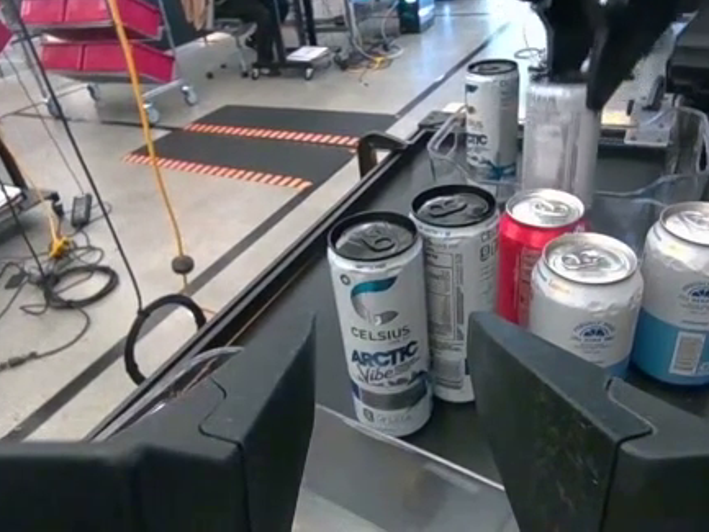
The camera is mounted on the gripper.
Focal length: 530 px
<question>In the real world, how long is one of the silver-grey cans?
Options: 15.3 centimeters | 28.7 centimeters</question>
<answer>15.3 centimeters</answer>
<question>What does one of the silver-grey cans measure across?
Options: 50.8 centimeters | 5.4 centimeters | 11.4 centimeters | 24.0 centimeters</question>
<answer>5.4 centimeters</answer>
<question>Range to the silver-grey cans?
Options: 63.1 centimeters | 31.6 centimeters | 126.3 centimeters</question>
<answer>31.6 centimeters</answer>
